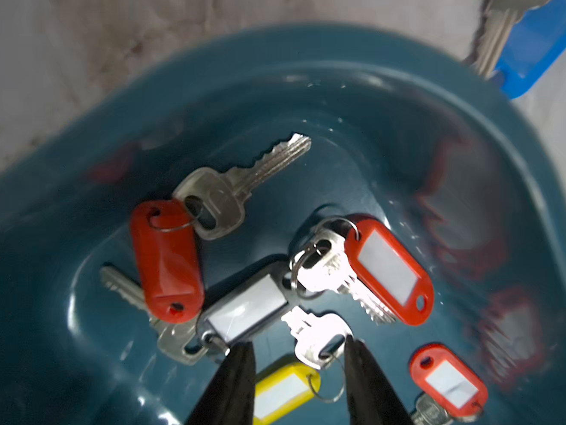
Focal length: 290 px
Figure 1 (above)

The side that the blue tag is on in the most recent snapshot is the right.
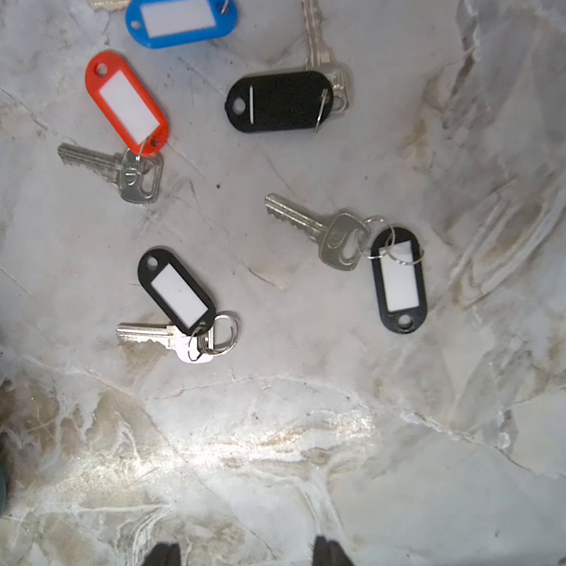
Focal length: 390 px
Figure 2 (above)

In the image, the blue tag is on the left.
